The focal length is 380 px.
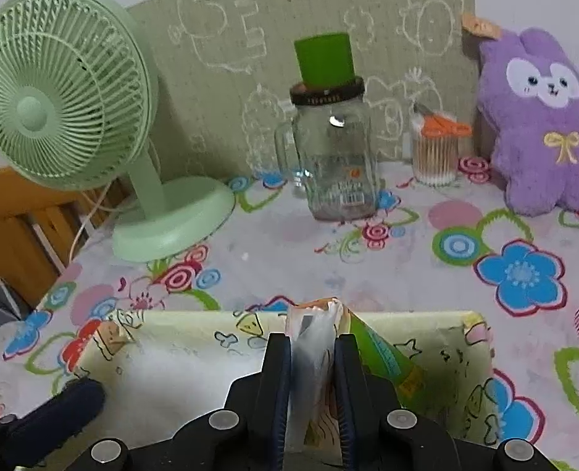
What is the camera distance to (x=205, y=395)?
19.2 cm

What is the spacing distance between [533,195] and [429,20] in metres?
0.237

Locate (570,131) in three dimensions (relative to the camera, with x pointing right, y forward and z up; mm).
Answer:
(280, 295, 108)

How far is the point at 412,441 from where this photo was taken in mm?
67

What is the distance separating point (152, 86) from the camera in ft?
1.006

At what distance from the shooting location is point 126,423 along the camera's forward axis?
181 mm

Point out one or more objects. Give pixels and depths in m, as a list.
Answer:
- tissue packet (313, 340): 0.120 m
- purple plush rabbit (549, 117): 0.301 m

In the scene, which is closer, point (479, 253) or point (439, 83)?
point (479, 253)

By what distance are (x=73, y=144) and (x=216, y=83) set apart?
0.774 feet

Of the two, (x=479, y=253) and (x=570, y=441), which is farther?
(x=479, y=253)

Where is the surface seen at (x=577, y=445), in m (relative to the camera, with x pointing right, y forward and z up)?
(0.171, 0.152, -0.125)

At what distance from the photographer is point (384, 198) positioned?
16.32 inches

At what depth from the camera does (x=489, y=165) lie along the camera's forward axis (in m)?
0.428

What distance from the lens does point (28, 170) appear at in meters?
0.322

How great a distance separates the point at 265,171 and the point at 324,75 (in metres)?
0.233

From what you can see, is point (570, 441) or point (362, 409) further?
point (570, 441)

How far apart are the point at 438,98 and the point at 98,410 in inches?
18.61

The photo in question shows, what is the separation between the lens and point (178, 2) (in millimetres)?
413
